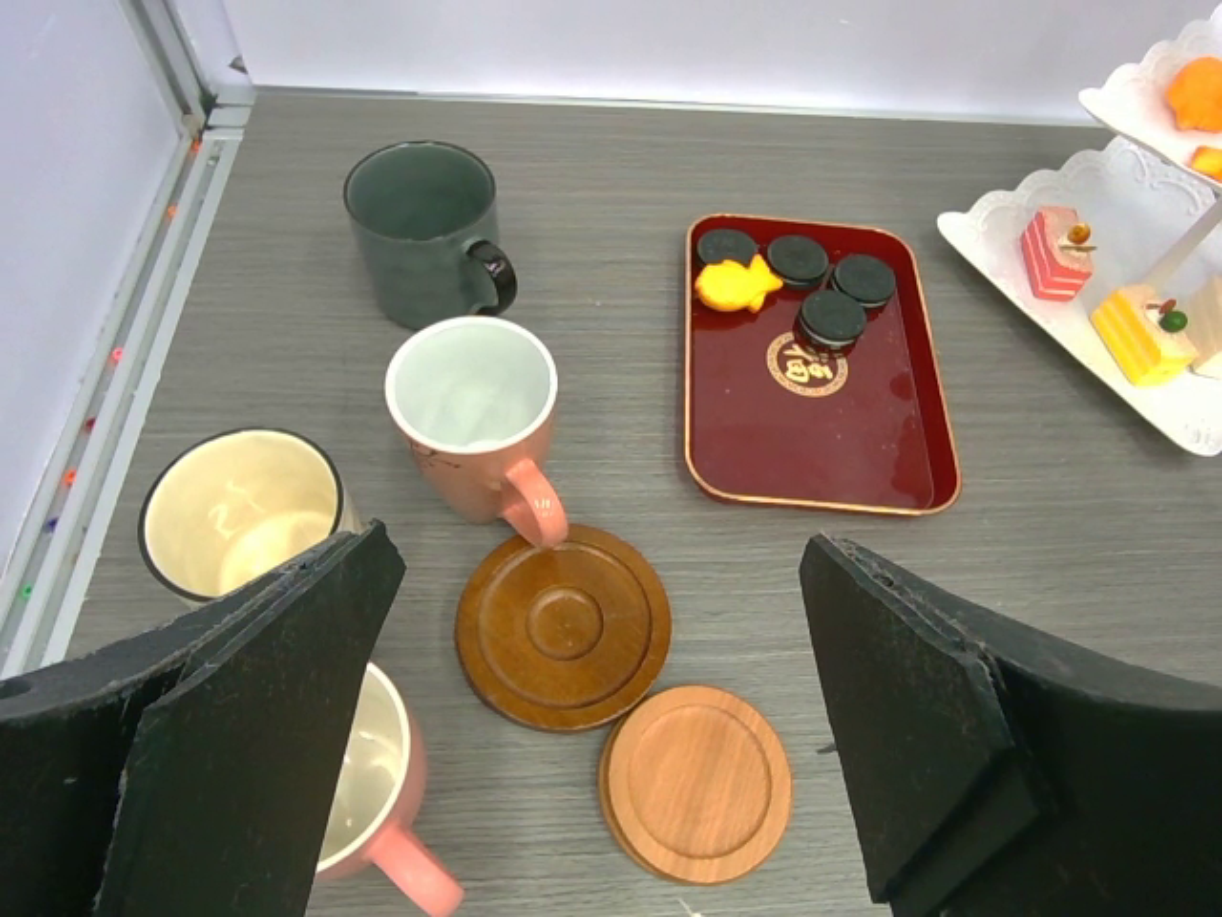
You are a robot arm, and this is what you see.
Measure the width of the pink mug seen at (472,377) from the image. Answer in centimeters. Roughly 6.6 centimeters
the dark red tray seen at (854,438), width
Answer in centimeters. Roughly 16.6 centimeters
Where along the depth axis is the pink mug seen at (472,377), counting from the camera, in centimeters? Roughly 40.3 centimeters
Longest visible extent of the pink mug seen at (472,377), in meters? Roughly 0.108 meters
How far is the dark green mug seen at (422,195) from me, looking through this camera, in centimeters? Roughly 48.8 centimeters
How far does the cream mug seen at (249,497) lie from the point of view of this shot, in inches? Roughly 14.8 inches
